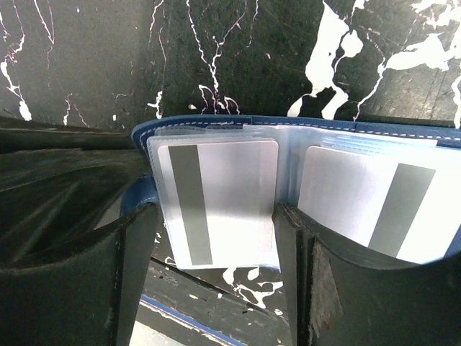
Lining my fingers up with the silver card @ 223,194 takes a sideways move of 0.4 centimetres to the right.
